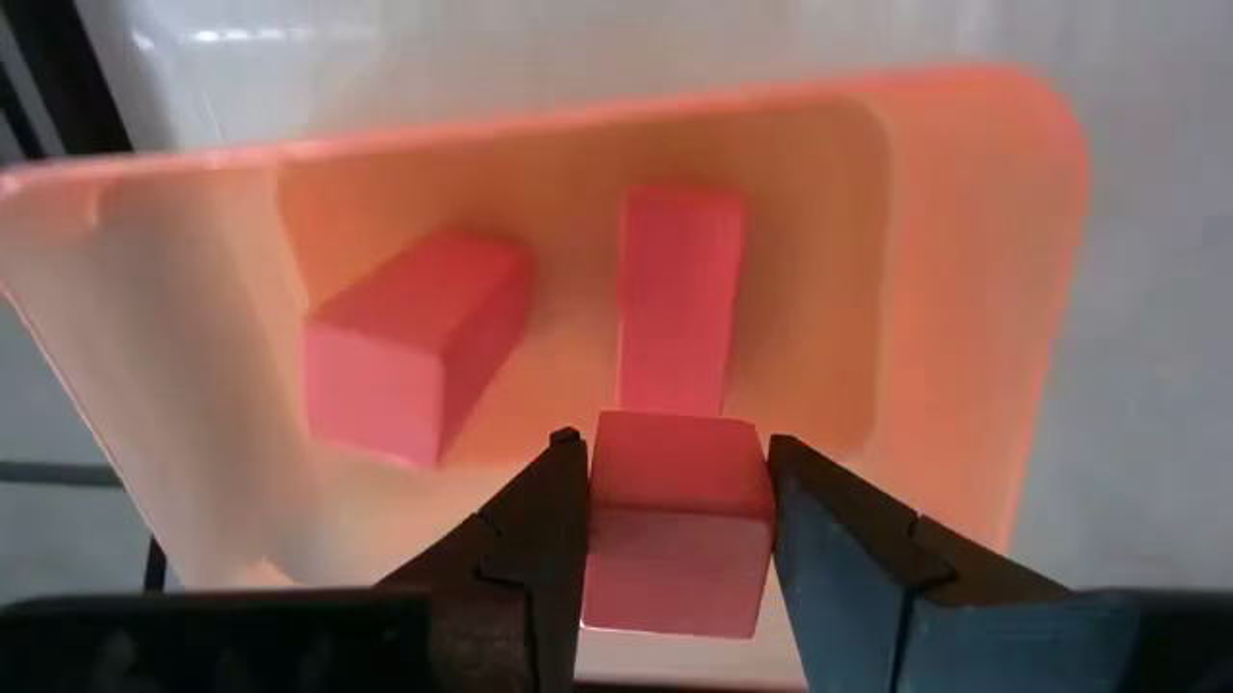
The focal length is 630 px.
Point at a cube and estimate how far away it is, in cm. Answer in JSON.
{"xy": [682, 501], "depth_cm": 9.7}
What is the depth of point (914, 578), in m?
0.061
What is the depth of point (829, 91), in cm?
14.3
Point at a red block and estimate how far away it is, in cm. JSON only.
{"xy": [413, 337], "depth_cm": 12.2}
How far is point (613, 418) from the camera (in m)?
0.117
